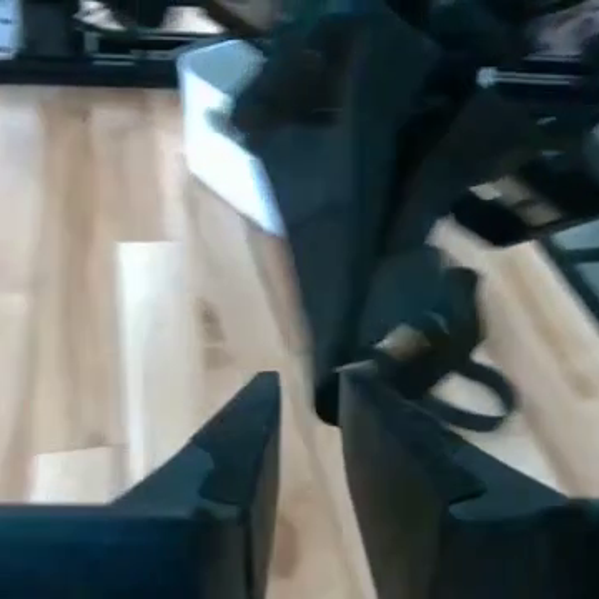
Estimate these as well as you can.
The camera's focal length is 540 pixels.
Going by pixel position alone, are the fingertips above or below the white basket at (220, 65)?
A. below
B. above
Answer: A. below
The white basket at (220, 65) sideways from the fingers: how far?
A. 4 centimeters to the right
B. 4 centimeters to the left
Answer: B. 4 centimeters to the left
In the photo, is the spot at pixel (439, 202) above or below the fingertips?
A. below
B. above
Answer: B. above
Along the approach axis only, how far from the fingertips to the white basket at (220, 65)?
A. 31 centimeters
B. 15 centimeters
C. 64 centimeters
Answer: A. 31 centimeters
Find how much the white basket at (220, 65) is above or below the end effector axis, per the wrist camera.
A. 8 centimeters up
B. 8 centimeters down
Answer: A. 8 centimeters up
